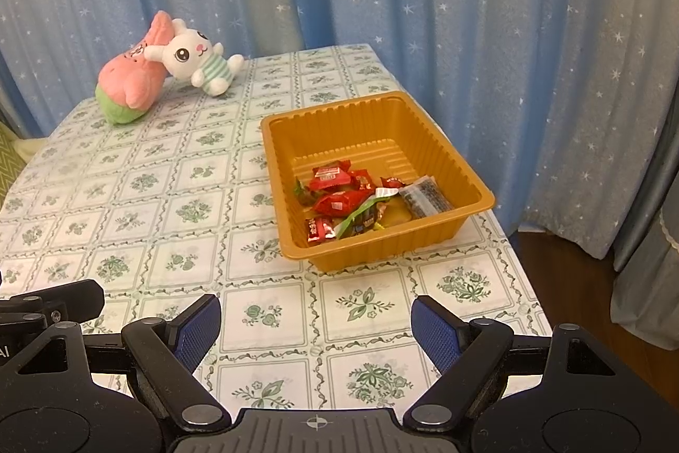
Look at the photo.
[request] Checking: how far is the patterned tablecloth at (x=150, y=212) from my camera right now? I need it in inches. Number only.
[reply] 20.7
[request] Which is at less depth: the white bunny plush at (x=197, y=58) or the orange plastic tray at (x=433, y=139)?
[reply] orange plastic tray
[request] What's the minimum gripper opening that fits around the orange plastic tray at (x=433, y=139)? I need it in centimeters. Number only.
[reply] 21.8
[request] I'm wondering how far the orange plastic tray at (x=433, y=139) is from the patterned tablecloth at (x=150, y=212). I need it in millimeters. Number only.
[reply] 396
